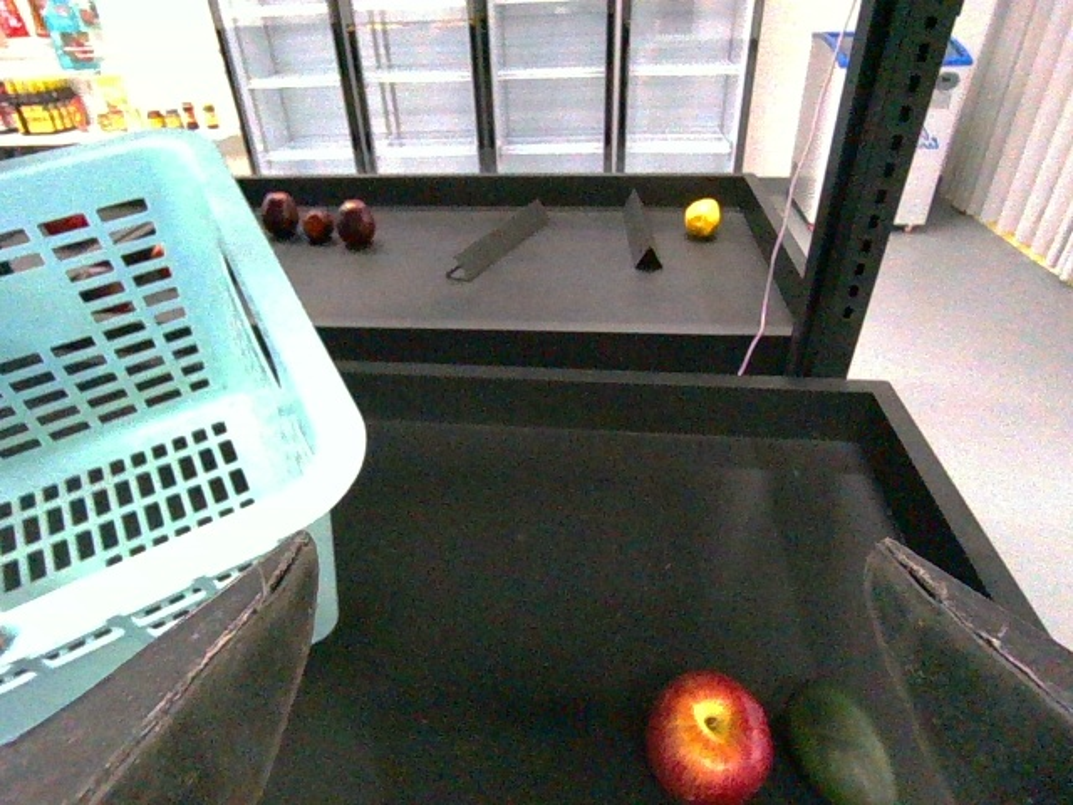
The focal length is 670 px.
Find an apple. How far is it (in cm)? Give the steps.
Pixel: (708, 738)
Edges: (647, 737), (770, 737)
Apparent span = 770 - 647 = 123 px
Real span ≈ 7.8 cm
Depth = focal length · real span / apparent span = 670 · 7.8 / 123 = 42.5 cm
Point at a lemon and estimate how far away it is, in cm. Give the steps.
Pixel: (701, 215)
Edges: (703, 198), (703, 240)
Apparent span = 240 - 198 = 42 px
Real span ≈ 8.0 cm
Depth = focal length · real span / apparent span = 670 · 8.0 / 42 = 127.6 cm
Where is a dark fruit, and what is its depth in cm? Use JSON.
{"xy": [839, 752], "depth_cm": 42.6}
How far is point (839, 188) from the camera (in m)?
0.66
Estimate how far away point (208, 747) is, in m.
0.07
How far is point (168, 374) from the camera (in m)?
0.45
